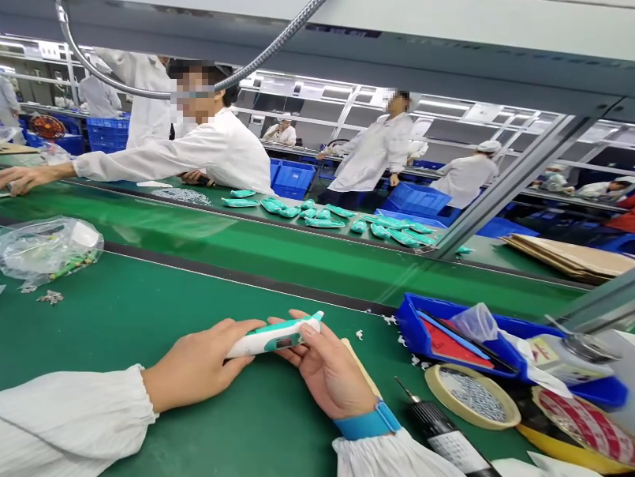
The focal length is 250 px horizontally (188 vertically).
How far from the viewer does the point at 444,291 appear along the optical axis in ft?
2.763

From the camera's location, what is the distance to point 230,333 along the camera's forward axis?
23.8cm

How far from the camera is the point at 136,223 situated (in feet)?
2.380

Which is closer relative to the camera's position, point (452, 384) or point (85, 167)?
point (452, 384)

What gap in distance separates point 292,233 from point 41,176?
31.56 inches

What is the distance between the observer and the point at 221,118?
83.4cm

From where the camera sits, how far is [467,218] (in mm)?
784

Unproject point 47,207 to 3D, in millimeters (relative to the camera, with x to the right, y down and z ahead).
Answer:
(-703, -116, 475)

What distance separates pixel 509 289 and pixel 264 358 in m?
0.792

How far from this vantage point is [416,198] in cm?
341.7

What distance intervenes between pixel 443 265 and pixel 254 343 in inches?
29.43

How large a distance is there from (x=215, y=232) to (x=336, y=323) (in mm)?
789

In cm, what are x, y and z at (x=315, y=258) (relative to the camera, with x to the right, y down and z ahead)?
(-1.2, 9.3, 91.1)

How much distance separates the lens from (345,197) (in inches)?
104.47

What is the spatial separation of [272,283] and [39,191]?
0.739m

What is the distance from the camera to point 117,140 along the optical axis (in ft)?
7.582

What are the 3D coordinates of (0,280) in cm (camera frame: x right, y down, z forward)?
(-44.0, 8.2, 22.9)

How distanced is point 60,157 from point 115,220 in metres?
0.367

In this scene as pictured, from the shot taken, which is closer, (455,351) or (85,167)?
(455,351)

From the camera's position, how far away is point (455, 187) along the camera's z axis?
12.205 feet
